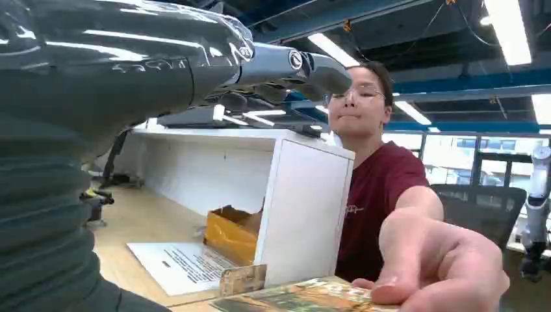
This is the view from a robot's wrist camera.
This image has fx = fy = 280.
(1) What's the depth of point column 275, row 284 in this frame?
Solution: 44.3 centimetres
